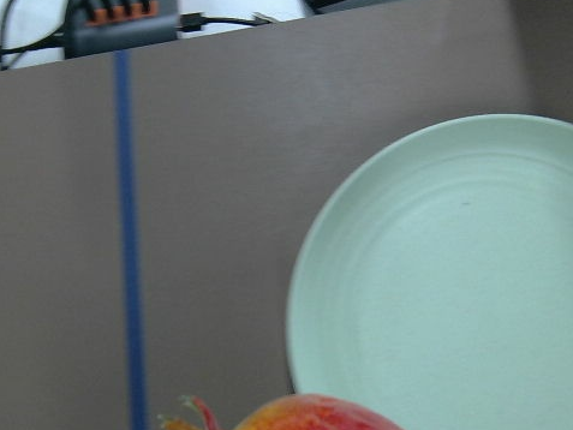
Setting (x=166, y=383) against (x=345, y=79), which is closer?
(x=166, y=383)

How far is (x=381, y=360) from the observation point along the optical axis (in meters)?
0.315

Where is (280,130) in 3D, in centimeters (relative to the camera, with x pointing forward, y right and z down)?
(35.5, -0.4, -5.4)

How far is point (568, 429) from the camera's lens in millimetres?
305

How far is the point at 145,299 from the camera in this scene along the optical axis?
337mm

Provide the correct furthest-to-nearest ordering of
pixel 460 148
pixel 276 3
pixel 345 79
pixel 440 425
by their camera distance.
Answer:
pixel 276 3 > pixel 345 79 > pixel 460 148 > pixel 440 425

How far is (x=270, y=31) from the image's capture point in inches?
14.57

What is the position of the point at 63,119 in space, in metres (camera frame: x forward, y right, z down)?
(0.363, -0.147, -0.063)

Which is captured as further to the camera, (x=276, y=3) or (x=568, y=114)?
(x=276, y=3)

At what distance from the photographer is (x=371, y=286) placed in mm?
324

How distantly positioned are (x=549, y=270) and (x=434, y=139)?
10.1cm

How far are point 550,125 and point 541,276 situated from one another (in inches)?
3.43

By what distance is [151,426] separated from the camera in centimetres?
32.1

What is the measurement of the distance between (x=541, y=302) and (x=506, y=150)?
90mm

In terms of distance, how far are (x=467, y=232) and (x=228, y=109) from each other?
167 mm

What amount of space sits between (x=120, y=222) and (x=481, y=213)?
221 mm

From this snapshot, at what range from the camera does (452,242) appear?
331 millimetres

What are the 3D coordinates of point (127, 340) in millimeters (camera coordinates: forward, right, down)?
(332, -97, 77)

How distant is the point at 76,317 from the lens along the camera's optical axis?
336 mm

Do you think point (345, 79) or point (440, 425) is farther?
point (345, 79)

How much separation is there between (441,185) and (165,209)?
170 millimetres

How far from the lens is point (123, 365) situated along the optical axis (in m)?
0.329

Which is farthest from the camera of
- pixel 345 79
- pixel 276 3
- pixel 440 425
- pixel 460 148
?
pixel 276 3
